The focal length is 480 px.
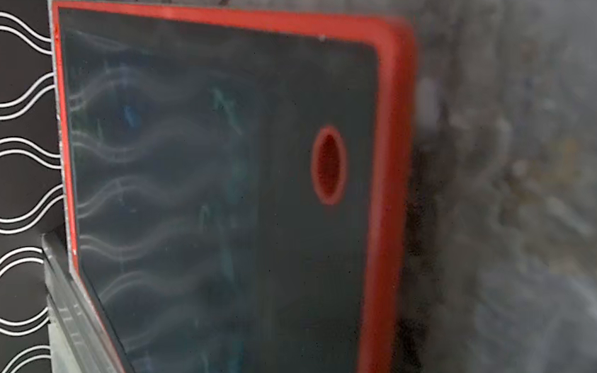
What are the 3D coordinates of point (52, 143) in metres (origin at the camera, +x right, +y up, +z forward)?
(-0.186, 0.030, 0.329)

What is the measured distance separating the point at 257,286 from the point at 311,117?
3.9cm

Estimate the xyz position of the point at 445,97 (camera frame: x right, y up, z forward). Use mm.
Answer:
(21, 13, 77)

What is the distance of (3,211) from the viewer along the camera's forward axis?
318 millimetres

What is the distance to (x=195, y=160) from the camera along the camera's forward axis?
11.7 centimetres

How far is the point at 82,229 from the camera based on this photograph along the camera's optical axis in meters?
0.233

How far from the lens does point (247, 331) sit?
0.109 meters

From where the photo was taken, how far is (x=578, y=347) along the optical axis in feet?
0.228

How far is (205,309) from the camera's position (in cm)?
12.6

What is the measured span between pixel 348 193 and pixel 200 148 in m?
0.050

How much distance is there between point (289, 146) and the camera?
0.283 ft

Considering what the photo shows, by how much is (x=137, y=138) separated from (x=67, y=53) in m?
0.090

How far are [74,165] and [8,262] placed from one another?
0.161 m

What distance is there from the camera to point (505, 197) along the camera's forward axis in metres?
0.073

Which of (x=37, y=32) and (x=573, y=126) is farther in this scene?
(x=37, y=32)

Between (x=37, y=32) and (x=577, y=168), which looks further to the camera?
(x=37, y=32)

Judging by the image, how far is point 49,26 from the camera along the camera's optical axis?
0.305m

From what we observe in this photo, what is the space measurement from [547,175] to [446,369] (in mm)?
35

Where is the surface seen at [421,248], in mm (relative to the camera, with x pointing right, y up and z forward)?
(19, -9, 86)

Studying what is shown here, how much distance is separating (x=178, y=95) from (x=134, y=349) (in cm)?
11.2
